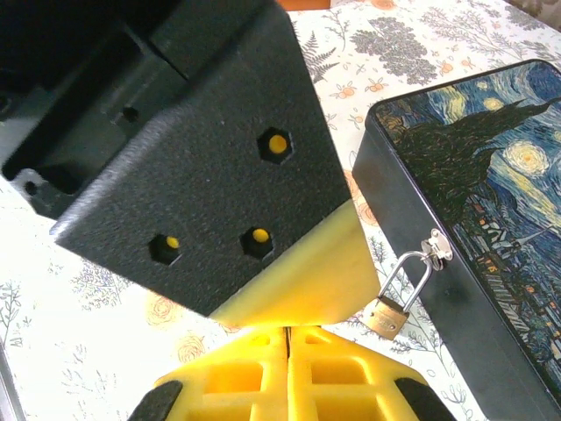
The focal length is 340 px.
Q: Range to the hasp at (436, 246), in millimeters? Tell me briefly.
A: 227mm, roughly.
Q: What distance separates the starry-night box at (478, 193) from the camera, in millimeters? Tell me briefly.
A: It's 233mm away.
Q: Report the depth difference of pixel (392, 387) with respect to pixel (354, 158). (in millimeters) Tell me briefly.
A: Estimated -290mm.
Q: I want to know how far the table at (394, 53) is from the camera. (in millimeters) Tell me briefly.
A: Its depth is about 426mm.
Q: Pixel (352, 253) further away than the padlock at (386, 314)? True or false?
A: False
